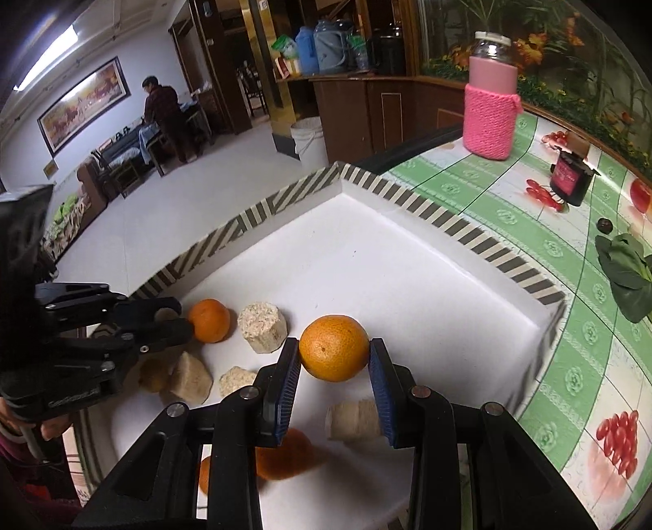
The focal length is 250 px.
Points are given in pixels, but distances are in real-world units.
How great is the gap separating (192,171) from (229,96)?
4.193 feet

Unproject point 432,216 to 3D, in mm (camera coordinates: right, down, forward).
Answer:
(74, -48, 171)

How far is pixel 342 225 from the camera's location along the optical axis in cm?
21.5

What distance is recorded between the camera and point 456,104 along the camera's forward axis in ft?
2.774

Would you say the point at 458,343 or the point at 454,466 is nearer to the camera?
the point at 454,466

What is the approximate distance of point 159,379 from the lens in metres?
0.134

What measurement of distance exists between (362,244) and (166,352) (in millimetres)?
182

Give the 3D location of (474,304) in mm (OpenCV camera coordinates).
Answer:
(97, 16, 151)

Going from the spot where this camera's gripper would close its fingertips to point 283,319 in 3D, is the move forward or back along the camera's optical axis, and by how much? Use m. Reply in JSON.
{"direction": "forward", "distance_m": 0.026}

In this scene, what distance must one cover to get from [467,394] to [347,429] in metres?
0.073

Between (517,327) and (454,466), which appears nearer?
(454,466)

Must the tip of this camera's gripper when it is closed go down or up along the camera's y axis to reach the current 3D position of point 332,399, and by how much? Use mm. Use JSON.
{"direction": "down", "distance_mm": 31}

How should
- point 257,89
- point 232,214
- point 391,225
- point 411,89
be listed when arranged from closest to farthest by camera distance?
1. point 391,225
2. point 411,89
3. point 232,214
4. point 257,89

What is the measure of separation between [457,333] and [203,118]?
3.932 meters

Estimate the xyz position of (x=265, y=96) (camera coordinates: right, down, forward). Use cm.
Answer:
(-58.4, -160.0, 168.5)

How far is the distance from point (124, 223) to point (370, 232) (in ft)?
9.935

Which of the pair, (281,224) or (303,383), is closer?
(303,383)

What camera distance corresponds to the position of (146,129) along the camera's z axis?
2163 millimetres

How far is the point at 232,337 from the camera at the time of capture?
16.4 centimetres

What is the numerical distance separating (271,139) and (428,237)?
2.856m

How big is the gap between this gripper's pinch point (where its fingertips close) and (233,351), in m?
0.075

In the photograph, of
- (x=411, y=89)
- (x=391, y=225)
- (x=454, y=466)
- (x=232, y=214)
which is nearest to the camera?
(x=454, y=466)

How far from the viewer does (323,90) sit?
3.813 ft

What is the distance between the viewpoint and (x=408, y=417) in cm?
6.9

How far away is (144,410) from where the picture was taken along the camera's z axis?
0.434 feet

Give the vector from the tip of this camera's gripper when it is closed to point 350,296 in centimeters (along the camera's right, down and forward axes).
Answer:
(1.1, -2.6, 4.2)

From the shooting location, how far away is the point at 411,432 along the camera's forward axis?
6.3cm
